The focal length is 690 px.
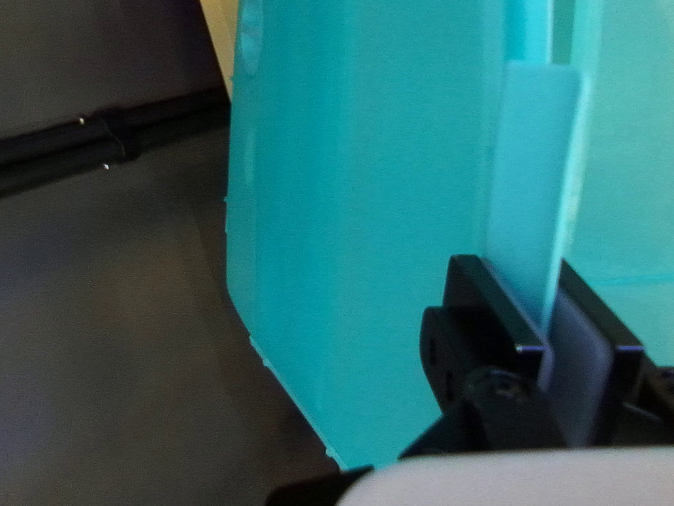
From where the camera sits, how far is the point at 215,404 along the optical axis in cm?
62.1

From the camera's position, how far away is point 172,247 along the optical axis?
0.60 metres

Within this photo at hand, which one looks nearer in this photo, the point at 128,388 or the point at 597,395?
the point at 597,395

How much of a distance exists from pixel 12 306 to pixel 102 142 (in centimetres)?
15.8

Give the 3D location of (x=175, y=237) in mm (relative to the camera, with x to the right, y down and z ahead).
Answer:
(-147, -14, 608)

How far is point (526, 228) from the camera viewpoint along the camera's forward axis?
0.14 metres

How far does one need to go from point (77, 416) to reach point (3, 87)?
0.866 feet

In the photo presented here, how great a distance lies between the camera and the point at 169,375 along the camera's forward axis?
1.926 feet

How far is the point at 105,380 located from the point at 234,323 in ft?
0.49

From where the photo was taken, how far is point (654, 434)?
12.2cm

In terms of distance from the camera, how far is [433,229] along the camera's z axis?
176mm

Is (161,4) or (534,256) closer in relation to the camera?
(534,256)

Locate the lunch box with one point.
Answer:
[392,153]

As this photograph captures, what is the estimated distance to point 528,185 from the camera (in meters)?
0.14

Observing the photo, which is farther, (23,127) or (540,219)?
(23,127)

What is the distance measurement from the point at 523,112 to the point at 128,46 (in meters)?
0.53

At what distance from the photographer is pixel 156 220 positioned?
0.59 m

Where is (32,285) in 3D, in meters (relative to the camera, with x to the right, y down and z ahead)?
(-0.234, 0.025, 0.499)
